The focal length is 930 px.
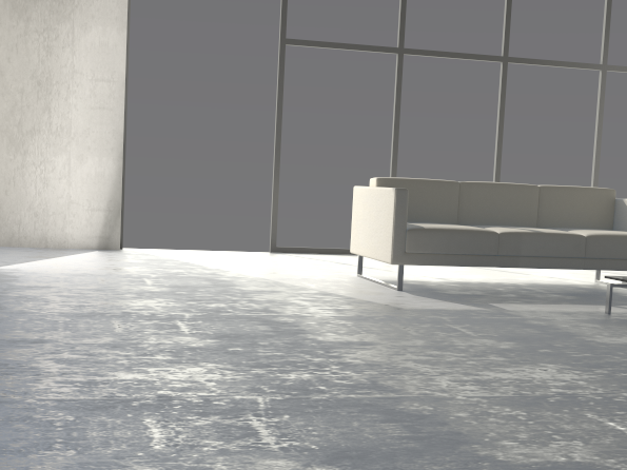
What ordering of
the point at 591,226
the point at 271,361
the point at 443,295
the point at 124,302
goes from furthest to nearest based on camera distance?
1. the point at 591,226
2. the point at 443,295
3. the point at 124,302
4. the point at 271,361

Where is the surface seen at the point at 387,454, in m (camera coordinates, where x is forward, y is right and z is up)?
(2.08, 0.16, -0.49)

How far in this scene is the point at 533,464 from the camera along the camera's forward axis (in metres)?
2.07

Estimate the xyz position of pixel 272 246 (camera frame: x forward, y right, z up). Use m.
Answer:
(7.80, -0.34, -0.09)

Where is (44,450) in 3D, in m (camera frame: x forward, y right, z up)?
(1.97, -0.58, -0.46)

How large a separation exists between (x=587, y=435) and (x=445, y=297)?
285 cm

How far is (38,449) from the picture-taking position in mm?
1972

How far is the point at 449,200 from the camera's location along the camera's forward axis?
6.08 m

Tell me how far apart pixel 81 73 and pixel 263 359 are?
4655 mm

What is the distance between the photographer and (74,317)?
3799mm

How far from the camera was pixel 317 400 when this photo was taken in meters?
2.56

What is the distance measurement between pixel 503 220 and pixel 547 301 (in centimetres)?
106

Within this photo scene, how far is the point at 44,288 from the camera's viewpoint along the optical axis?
4.71 meters

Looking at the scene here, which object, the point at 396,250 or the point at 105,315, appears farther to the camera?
the point at 396,250

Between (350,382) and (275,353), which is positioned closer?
(350,382)

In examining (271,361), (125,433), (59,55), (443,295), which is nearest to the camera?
(125,433)

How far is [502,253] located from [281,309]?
1.73 m

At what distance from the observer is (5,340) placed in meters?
3.21

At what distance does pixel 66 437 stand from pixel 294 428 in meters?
0.54

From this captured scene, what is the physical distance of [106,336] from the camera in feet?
11.1

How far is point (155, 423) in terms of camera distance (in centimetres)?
224

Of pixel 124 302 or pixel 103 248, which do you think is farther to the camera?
pixel 103 248

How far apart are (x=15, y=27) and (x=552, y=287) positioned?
14.2 feet
